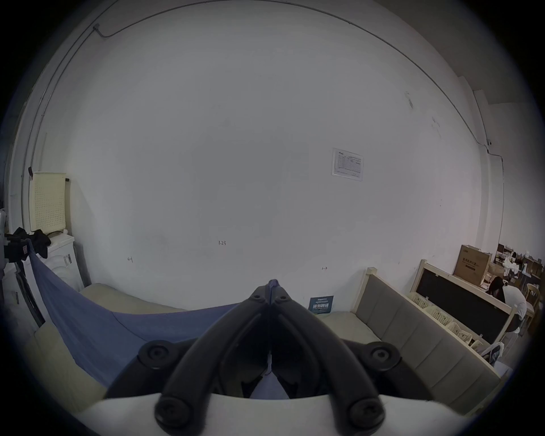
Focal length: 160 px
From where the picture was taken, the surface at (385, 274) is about 99.4 centimeters away.
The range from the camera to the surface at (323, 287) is 92.9 centimeters.
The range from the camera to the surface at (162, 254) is 77.2 centimeters.
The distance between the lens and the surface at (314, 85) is 74.9 centimeters.
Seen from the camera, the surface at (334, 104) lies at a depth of 78.2 centimeters.
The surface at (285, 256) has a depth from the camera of 86.6 centimeters.
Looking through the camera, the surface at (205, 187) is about 76.4 centimeters away.
